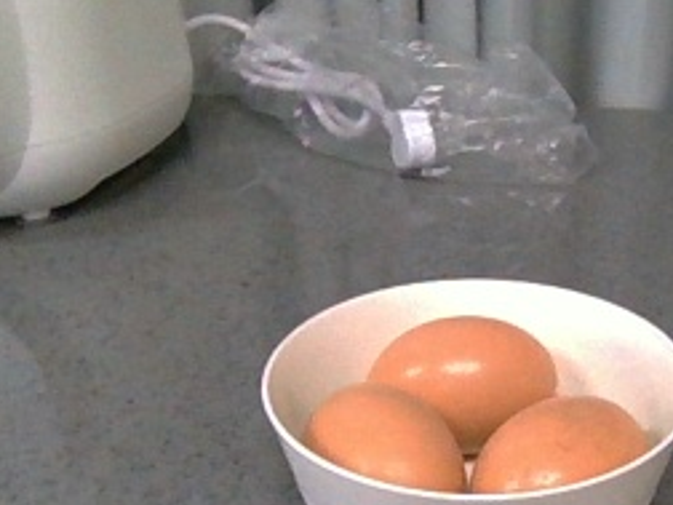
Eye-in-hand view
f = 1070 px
**Question:** I want to know how far the egg located at (556, 442) is from the camera. Roughly is fine.
**Answer:** I'd say 27 centimeters.

**Question:** How long is the egg located at (556, 442) in actual size? Roughly is fine.
**Answer:** It measures roughly 4 centimeters.

